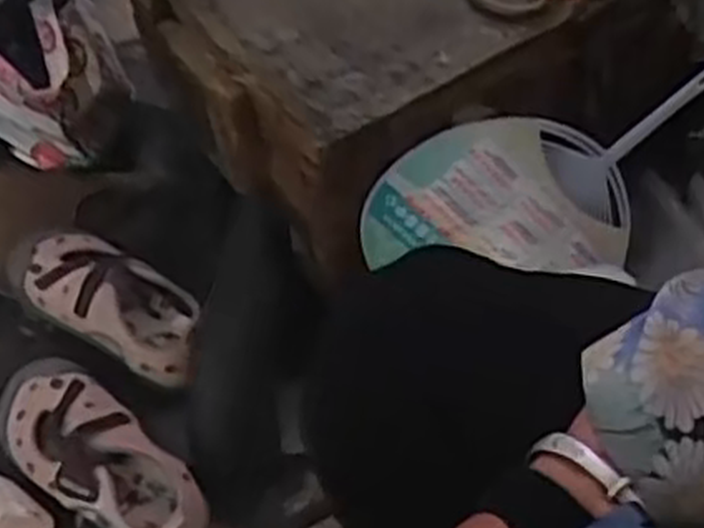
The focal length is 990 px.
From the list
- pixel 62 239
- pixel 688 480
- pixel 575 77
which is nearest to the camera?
pixel 688 480

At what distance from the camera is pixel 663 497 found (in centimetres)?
28.1

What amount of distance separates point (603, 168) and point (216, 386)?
0.33 meters

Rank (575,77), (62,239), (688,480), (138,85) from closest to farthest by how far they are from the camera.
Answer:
1. (688,480)
2. (575,77)
3. (62,239)
4. (138,85)

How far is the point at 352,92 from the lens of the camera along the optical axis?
675mm

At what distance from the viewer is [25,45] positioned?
0.86m

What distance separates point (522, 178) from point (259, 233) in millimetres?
199

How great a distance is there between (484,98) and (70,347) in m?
0.37

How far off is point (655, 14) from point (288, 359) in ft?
1.21

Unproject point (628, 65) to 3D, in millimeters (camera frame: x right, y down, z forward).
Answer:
(199, -143, 697)

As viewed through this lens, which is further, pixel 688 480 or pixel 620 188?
pixel 620 188

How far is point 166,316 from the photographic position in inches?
31.79

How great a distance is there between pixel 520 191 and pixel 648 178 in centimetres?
11.1

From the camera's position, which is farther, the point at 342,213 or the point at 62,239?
the point at 62,239

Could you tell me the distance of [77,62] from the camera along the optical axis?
856 millimetres

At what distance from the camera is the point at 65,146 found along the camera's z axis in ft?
2.97

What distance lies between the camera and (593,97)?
69.1 cm

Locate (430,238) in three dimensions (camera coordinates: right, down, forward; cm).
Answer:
(5.9, -1.9, 73.5)

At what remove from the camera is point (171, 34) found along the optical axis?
79.3cm

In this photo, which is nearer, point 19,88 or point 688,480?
point 688,480

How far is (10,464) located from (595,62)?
1.675 ft

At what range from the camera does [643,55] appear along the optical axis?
0.70 m

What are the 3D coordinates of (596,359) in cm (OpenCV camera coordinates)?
(8.4, 3.3, 33.0)
